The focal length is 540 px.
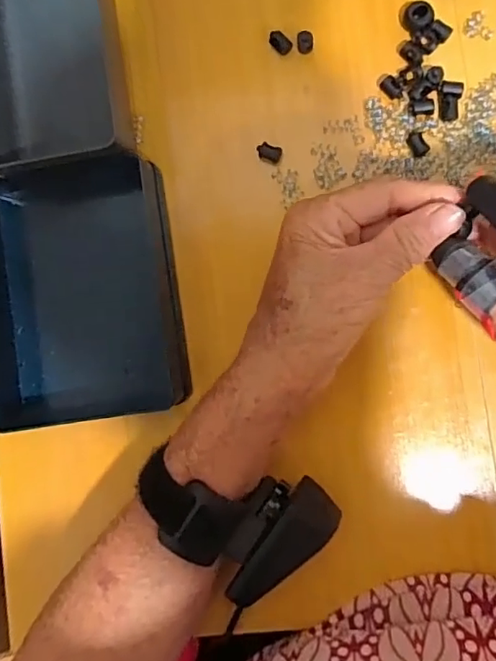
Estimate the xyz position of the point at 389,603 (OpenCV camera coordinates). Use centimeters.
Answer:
(7.8, 14.7, 31.5)

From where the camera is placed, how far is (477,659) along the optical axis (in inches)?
10.48

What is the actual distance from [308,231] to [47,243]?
199 mm

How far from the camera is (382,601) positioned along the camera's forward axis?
317 mm

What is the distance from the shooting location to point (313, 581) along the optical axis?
13.22 inches

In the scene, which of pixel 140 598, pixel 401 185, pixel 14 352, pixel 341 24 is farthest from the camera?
pixel 14 352

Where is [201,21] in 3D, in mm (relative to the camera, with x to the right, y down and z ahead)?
(-30, -196, 322)

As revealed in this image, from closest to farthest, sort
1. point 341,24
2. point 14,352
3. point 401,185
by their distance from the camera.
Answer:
point 401,185
point 341,24
point 14,352

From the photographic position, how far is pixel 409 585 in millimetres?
319

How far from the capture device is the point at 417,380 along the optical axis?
31.6 cm

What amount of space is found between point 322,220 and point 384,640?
8.29 inches

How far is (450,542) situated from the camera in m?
0.319

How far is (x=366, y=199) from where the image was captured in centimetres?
25.3

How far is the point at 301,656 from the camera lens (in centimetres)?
29.3

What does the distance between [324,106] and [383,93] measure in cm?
3.6

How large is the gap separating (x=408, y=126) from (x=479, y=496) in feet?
0.716

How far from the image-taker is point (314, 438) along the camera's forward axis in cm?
32.6

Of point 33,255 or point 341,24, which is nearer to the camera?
point 341,24

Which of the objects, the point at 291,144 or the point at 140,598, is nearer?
the point at 140,598

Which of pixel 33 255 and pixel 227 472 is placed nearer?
pixel 227 472

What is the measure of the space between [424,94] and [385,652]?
29.5cm

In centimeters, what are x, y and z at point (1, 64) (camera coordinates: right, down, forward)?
(-15.4, -16.7, 32.7)

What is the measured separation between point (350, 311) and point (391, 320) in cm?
8.4
